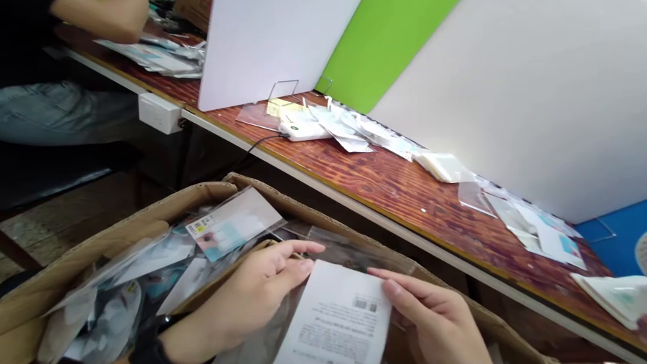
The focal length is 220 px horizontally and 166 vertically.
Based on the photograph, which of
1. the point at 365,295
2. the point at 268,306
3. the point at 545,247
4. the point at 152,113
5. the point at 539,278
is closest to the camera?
the point at 268,306

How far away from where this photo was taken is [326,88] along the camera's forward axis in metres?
0.871

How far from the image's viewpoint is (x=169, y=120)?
452 mm

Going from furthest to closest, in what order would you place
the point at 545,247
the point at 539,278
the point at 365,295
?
the point at 545,247, the point at 539,278, the point at 365,295

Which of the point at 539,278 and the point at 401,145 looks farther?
the point at 401,145

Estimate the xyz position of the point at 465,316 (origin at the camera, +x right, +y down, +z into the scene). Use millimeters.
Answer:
(121, 150, 222)

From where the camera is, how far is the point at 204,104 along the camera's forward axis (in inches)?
16.59

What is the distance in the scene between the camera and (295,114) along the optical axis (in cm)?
61.2

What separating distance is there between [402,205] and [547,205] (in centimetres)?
67.7

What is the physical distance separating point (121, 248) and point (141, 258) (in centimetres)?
4.2

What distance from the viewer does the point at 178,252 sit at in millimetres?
343

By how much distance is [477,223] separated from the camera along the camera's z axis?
579 mm

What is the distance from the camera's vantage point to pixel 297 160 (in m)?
0.461

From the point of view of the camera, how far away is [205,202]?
411 mm

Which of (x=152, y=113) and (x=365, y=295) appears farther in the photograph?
(x=152, y=113)

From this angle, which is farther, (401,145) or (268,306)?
(401,145)

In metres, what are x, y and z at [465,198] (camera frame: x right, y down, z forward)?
(0.388, 0.056, 0.654)

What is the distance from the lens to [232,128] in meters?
0.453

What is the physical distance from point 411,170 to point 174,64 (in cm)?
74.1

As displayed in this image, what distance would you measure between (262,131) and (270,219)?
0.870 feet

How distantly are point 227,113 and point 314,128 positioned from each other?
0.688 ft

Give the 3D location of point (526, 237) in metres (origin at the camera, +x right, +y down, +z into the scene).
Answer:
(0.494, 0.176, 0.607)

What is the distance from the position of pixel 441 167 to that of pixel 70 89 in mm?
971
